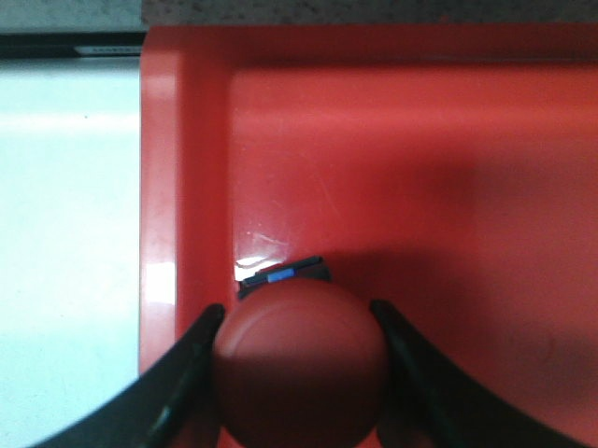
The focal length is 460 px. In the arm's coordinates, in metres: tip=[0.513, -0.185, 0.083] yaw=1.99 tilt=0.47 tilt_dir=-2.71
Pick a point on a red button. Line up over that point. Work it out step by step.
Red button: at (299, 364)
Spot straight below the gripper: (307, 339)
Error right in the picture ≈ -0.002 m
Error up in the picture ≈ -0.001 m
Picture right, in the arm's axes = (cos(yaw), sin(yaw)) = (cos(1.99), sin(1.99)) = (-0.407, 0.913)
Picture up, in the arm's axes = (-sin(yaw), cos(yaw)) = (-0.913, -0.407)
Move = error right × picture right + error up × picture up = -0.002 × (-0.407, 0.913) + (-0.001) × (-0.913, -0.407) = (0.002, -0.001) m
New position = tip + move = (0.513, -0.185) + (0.002, -0.001) = (0.515, -0.186) m
Length of the move = √(0.002² + (-0.001)²) = 0.002 m
Lined up before moving (within 0.02 m)? 0.002 < 0.02, so yes
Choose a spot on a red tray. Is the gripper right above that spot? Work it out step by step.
Red tray: at (420, 168)
Spot straight below the gripper: (307, 339)
Error right in the picture ≈ 0.045 m
Error up in the picture ≈ 0.053 m
Picture right, in the arm's axes = (cos(yaw), sin(yaw)) = (cos(1.99), sin(1.99)) = (-0.407, 0.913)
Picture up, in the arm's axes = (-sin(yaw), cos(yaw)) = (-0.913, -0.407)
Move = error right × picture right + error up × picture up = 0.045 × (-0.407, 0.913) + 0.053 × (-0.913, -0.407) = (-0.067, 0.020) m
New position = tip + move = (0.513, -0.185) + (-0.067, 0.020) = (0.446, -0.165) m
Length of the move = √((-0.067)² + 0.020²) = 0.070 m
Lined up (within 0.02 m)? 0.070 ≥ 0.02, so no
